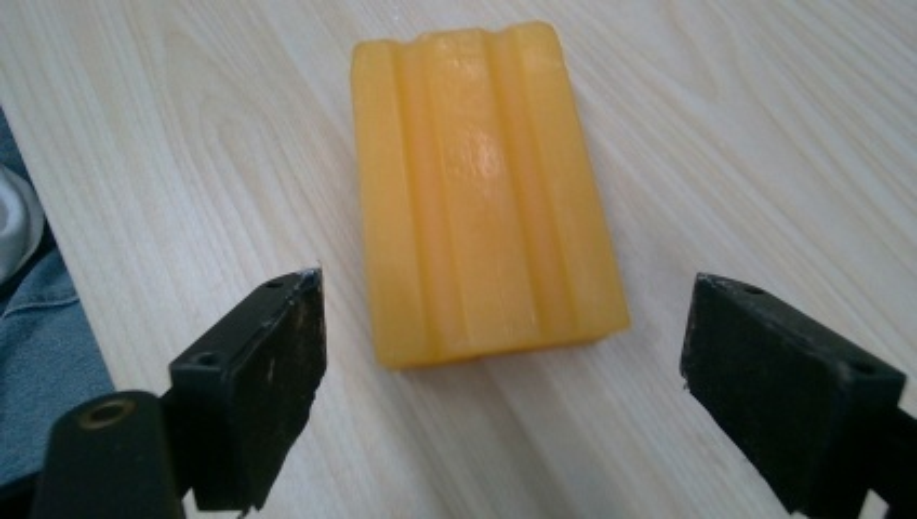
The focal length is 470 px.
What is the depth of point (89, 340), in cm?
24.3
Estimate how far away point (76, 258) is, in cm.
16.8
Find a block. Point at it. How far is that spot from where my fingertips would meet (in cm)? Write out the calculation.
Where the fingertips would meet: pixel (494, 295), depth: about 11.2 cm
Block: pixel (483, 182), depth: about 14.2 cm
Forward = object depth - fingertip depth = 14.2 - 11.2 = 3.0 cm
Right of the fingertips: about -0.1 cm
Down from the fingertips: about -3.2 cm
Distance = sqrt(forward^2 + right^2 + down^2) = sqrt(3.0^2 + (-0.1)^2 + (-3.2)^2) = 4.4 cm
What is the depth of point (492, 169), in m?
0.143
